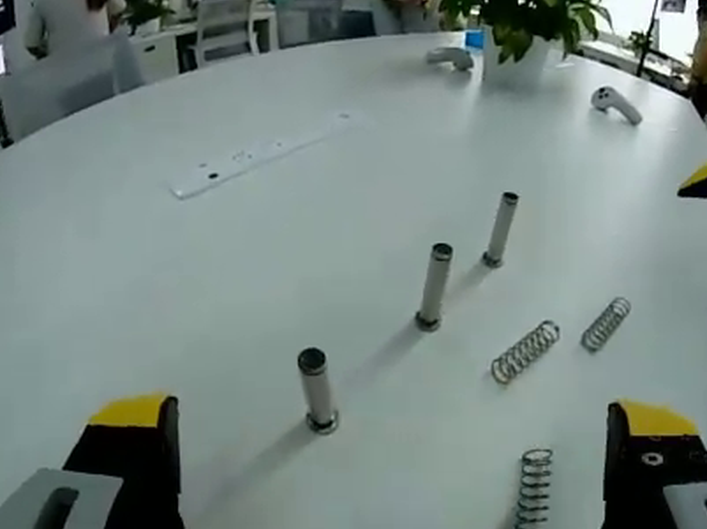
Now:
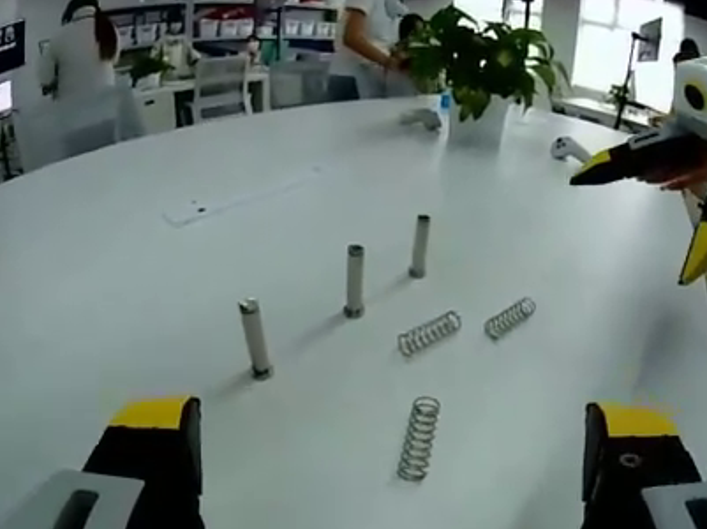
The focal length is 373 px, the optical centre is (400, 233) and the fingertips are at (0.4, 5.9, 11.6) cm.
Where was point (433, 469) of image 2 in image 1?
out of view
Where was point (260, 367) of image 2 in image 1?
[321, 418]
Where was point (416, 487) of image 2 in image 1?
out of view
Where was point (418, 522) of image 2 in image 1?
out of view
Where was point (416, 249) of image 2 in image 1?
[496, 234]
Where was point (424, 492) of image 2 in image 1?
out of view
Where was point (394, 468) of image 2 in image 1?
out of view
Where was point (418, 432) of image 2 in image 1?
[529, 489]
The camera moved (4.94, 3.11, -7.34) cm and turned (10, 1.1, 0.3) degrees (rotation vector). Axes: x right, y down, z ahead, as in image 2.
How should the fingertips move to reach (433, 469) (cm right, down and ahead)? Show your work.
Same point in image 1: out of view, so can't triangulate
Depth by eye ≈ 17.1 cm
Right of the camera ≈ 1.8 cm
Down from the camera ≈ 12.7 cm
From the fingertips = (right, down, depth) - fingertips = (1.8, 12.7, 17.1) - (0.4, 5.9, 11.6) = (1.4, 6.8, 5.5) cm
Between the fingers? no
